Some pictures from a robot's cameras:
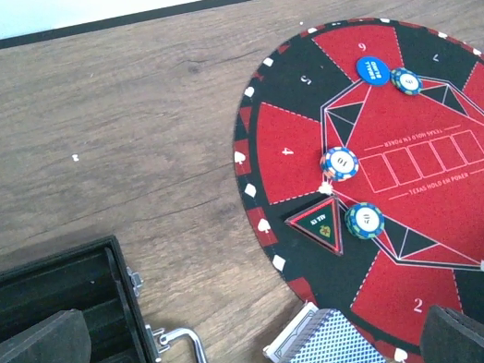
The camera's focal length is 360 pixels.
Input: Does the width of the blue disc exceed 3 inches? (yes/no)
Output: No
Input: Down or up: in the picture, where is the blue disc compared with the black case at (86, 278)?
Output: Up
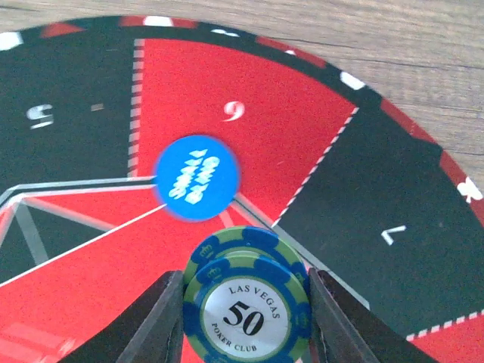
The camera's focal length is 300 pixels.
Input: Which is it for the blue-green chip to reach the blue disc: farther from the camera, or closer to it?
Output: Farther
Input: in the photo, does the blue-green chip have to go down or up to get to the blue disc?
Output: Up
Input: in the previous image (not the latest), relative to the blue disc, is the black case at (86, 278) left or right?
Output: Left
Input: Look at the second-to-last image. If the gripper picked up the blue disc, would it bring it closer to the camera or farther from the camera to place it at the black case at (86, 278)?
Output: Closer
